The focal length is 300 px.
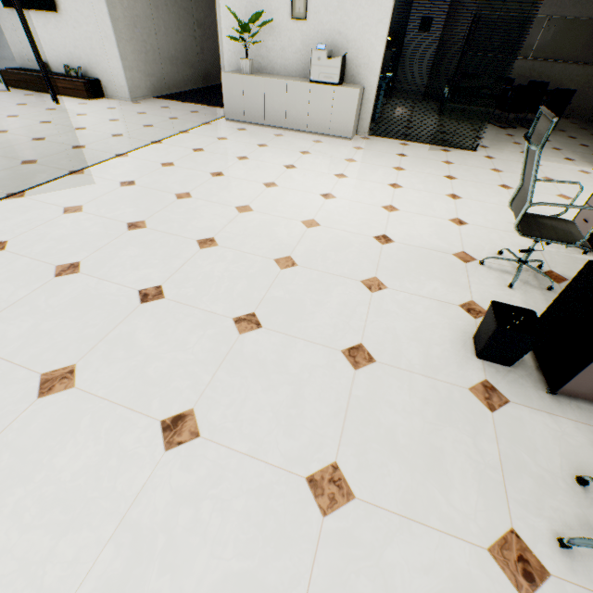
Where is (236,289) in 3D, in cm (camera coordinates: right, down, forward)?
(-45, -5, 222)

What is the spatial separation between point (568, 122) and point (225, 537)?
1247 cm

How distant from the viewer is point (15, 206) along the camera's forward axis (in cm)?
293

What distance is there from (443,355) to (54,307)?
2.56 metres

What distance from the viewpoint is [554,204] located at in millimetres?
2014

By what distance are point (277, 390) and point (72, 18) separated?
8911 mm

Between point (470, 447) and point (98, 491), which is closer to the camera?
point (98, 491)

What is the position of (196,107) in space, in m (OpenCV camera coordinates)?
(-2.29, -4.33, 6.81)

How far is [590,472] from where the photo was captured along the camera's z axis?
141cm

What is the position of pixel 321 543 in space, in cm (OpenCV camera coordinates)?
(10, 96, 115)

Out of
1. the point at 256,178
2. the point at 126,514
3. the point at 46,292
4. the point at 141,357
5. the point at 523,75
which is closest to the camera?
the point at 126,514

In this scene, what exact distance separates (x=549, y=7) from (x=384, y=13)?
7.05 meters

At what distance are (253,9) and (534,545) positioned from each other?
744 cm

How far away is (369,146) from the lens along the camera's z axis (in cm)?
533

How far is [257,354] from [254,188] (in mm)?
2497

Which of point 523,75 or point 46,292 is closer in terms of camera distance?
point 46,292

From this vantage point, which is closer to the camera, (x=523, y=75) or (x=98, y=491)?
(x=98, y=491)

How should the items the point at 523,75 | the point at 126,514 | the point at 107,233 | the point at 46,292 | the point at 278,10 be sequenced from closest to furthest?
the point at 126,514 → the point at 46,292 → the point at 107,233 → the point at 278,10 → the point at 523,75

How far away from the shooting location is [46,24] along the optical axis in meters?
6.35

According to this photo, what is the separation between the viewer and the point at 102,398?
59.9 inches

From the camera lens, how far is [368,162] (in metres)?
4.66

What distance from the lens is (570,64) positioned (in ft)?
27.7

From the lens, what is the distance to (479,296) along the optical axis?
92.1 inches
